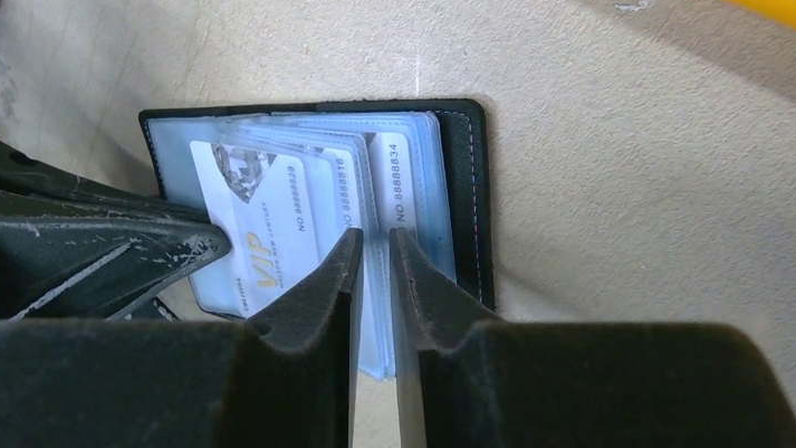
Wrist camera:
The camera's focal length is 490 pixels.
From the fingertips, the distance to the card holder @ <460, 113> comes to 45 millimeters.
